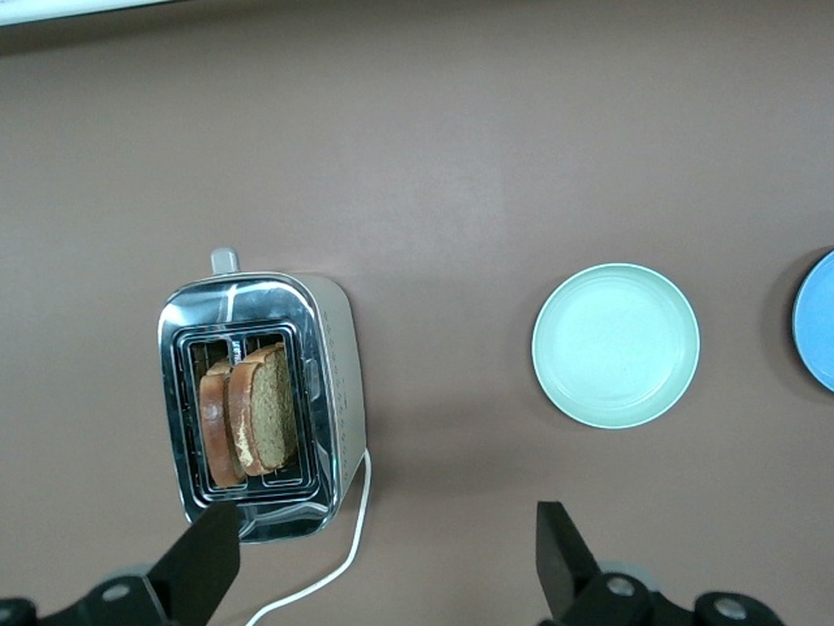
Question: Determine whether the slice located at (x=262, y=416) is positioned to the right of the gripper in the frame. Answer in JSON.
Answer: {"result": false}

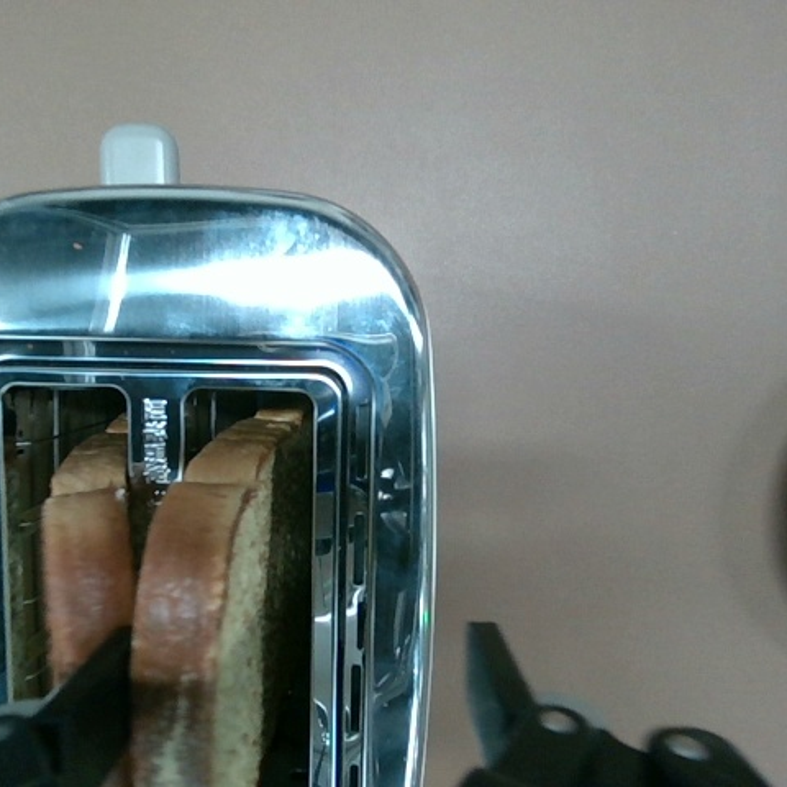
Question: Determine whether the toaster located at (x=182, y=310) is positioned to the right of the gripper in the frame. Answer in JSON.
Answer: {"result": false}

